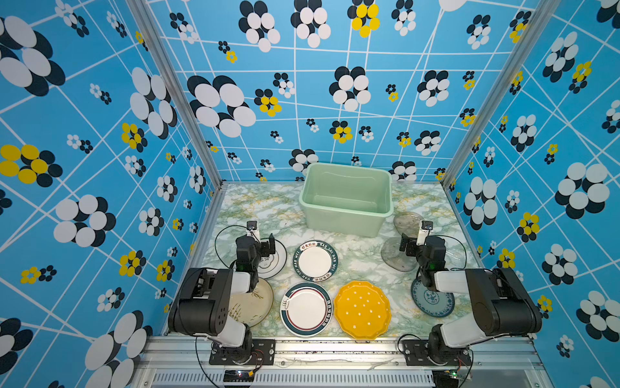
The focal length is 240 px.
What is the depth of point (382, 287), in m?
0.881
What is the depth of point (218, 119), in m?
0.993
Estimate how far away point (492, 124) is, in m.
0.935
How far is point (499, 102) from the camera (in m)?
0.898
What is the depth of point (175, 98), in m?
0.890
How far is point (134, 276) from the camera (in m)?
0.717
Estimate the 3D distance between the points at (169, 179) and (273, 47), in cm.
59.8
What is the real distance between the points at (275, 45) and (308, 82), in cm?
16.2
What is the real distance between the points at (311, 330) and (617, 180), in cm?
89.0
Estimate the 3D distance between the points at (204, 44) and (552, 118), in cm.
111.0
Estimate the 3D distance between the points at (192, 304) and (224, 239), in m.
0.586
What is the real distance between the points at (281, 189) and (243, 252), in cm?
53.3
